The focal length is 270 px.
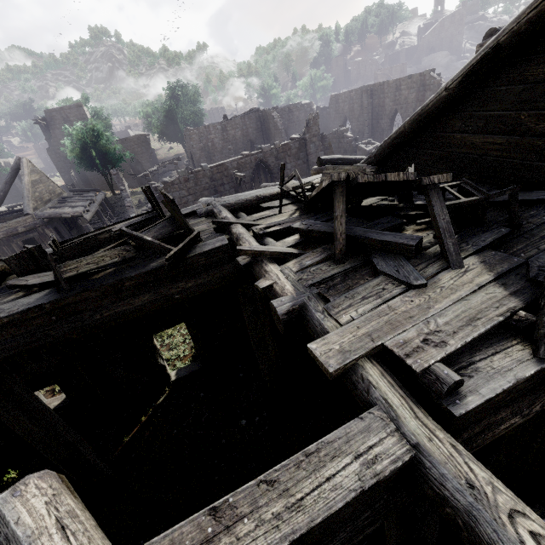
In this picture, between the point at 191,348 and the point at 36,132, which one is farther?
the point at 36,132

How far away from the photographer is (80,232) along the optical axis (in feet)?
71.1

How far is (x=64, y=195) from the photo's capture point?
74.5ft

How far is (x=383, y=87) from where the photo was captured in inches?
1171

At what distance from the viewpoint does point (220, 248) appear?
4980 mm

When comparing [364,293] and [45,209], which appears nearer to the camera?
[364,293]

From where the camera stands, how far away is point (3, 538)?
5.07 feet

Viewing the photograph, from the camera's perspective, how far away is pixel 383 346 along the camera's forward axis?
2479mm

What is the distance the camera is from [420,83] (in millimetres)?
26219

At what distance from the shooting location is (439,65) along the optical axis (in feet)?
251

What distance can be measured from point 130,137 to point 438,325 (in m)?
44.2

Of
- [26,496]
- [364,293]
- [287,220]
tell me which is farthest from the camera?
[287,220]

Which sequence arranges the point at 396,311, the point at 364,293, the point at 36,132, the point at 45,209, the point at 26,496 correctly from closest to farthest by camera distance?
the point at 26,496
the point at 396,311
the point at 364,293
the point at 45,209
the point at 36,132

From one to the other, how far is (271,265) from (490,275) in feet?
8.50

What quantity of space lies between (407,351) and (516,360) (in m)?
0.85

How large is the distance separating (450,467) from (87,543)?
84.3 inches

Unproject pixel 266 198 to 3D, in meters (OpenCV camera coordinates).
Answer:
(-0.14, -1.92, 7.11)

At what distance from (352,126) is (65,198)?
33338 mm

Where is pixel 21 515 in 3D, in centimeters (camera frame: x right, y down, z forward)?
(-148, 144, 161)

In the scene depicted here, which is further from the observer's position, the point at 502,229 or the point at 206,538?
the point at 502,229

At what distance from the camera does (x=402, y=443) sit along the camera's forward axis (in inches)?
74.8

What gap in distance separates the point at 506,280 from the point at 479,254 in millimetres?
479

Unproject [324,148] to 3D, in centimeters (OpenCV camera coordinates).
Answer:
(396, -953, 2095)
